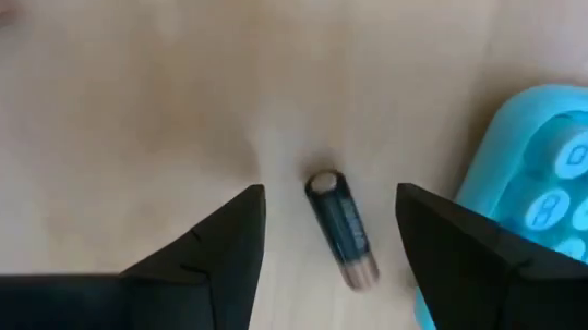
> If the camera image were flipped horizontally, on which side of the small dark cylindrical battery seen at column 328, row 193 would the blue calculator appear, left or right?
Left.
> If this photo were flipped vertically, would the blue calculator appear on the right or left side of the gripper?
Right.
